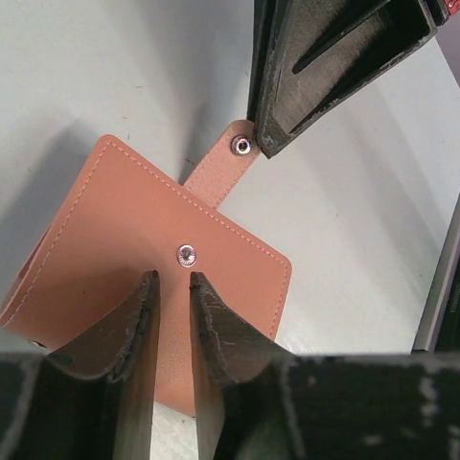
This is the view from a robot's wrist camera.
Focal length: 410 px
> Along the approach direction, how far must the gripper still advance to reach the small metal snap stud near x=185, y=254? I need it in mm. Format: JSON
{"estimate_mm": 15}
